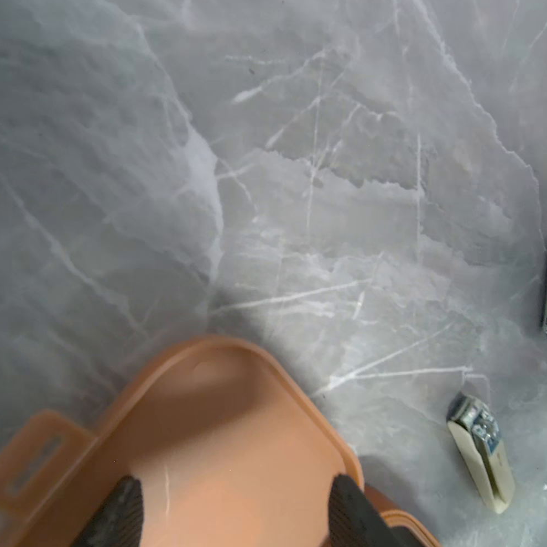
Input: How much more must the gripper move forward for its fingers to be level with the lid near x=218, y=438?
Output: 2.2 cm.
